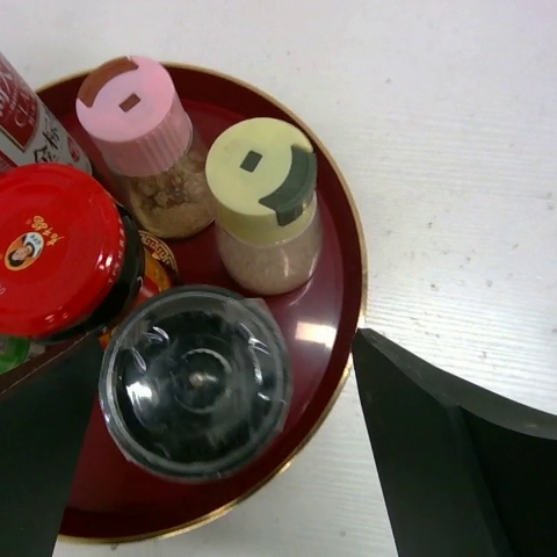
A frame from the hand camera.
How wide is the pink-capped bottle at (131, 113), for grasping purposes? Answer in inches. Return JSON. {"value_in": 1.8}
Please tell me the depth of the pink-capped bottle at (131, 113) as seen from the camera. Answer in inches. Return JSON. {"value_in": 8.1}
